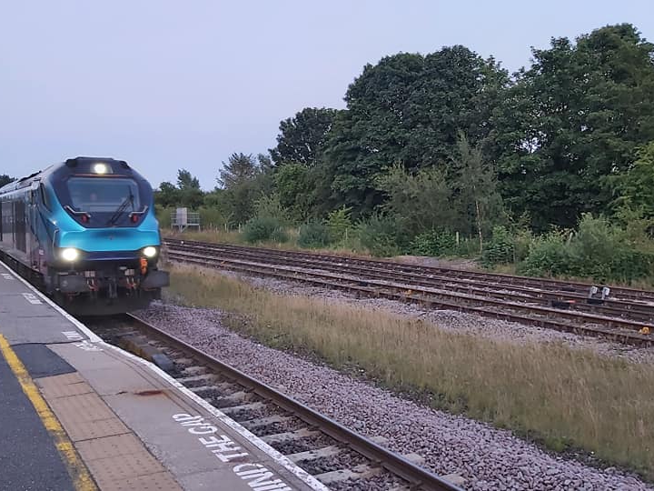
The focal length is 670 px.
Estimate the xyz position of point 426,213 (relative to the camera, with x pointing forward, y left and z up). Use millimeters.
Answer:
(32752, -4796, 1560)

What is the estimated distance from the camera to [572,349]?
10.7 m

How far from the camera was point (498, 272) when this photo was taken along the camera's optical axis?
80.8 ft

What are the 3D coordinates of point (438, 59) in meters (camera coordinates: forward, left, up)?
(42.15, -6.90, 11.56)

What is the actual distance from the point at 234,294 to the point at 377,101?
98.0ft

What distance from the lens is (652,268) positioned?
20642mm

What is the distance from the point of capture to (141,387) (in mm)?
7490

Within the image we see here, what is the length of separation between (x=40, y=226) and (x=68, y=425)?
28.0 feet

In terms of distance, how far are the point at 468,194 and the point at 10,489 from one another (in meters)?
28.6

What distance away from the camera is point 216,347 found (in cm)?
1101

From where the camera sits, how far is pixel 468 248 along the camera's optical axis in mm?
30166

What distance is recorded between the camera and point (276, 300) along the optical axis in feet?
51.2

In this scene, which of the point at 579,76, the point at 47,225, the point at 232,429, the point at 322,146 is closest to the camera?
the point at 232,429

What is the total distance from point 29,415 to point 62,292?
6.39 meters

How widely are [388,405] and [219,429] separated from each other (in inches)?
91.8

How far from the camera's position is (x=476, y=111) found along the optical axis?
39.3m

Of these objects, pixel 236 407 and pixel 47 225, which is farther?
pixel 47 225

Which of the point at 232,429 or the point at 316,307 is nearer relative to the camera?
the point at 232,429

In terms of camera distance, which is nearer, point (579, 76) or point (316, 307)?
point (316, 307)

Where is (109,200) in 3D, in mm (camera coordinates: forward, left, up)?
(13189, 4339, 897)

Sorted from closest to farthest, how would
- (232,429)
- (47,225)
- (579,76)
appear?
(232,429), (47,225), (579,76)

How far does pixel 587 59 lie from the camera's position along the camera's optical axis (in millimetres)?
34961

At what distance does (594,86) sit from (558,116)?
235 cm
